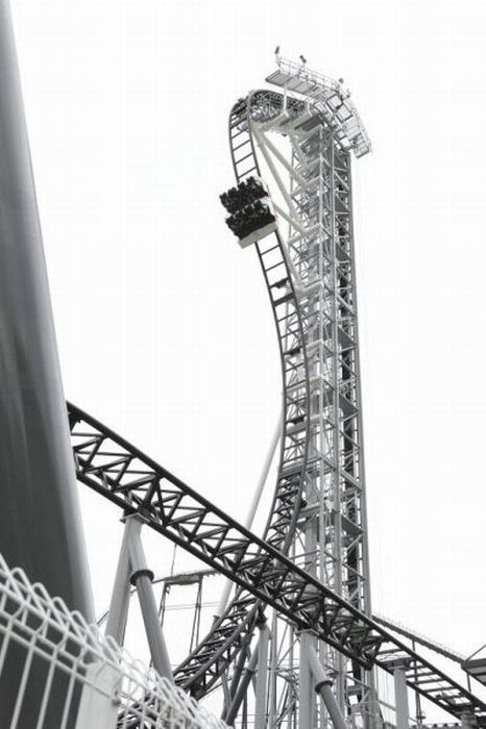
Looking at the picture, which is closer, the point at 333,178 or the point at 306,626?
the point at 306,626

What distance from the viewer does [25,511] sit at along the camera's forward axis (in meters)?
5.35

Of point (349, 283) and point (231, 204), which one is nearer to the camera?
point (231, 204)

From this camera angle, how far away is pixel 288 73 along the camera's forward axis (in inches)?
1134

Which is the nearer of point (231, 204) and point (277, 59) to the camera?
point (231, 204)

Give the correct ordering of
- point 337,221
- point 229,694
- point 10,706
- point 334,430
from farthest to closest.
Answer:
point 337,221 → point 334,430 → point 229,694 → point 10,706

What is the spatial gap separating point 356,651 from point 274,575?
110 inches

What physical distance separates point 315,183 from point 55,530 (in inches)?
908

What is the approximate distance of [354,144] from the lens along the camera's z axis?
29.1 metres

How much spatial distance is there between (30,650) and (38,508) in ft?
8.36

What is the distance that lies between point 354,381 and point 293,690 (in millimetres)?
8396

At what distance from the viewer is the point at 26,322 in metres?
5.59

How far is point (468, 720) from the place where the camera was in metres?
18.6

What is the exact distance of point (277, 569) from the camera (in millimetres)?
15391

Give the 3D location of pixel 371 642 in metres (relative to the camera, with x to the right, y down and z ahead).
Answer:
(2.45, 5.29, 16.84)

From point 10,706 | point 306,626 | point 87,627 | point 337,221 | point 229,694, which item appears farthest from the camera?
point 337,221

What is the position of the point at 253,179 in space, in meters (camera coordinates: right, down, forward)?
(0.27, -4.49, 21.47)

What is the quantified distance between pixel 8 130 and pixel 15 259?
0.80m

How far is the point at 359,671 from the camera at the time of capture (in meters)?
20.1

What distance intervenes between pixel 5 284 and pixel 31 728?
8.58 ft

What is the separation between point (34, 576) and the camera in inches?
211

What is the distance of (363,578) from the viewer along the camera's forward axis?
834 inches

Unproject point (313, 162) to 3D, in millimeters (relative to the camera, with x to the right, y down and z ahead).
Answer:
(2212, -6341, 27828)
